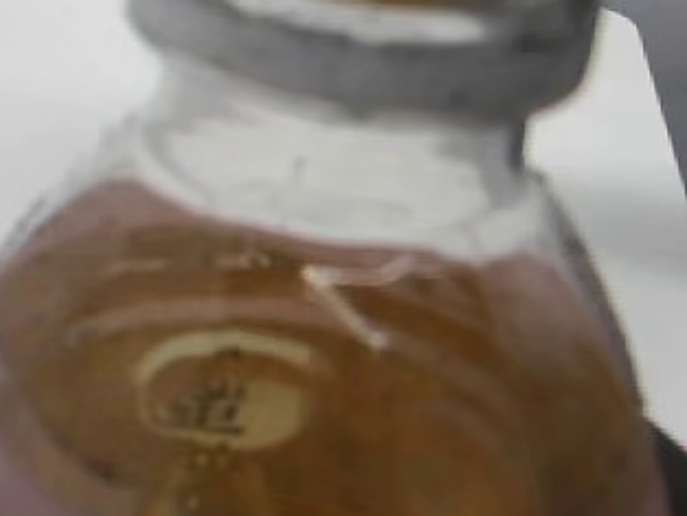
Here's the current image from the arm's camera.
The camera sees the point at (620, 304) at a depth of 38.3 cm.
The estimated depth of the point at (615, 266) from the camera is 40.3 cm.
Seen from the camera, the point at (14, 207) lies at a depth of 37.4 cm.
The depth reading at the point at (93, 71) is 47.5 cm.
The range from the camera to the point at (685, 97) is 66.3 cm.
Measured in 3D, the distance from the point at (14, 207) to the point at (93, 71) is 12.0 cm.
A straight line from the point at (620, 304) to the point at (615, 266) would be 2.3 cm long.
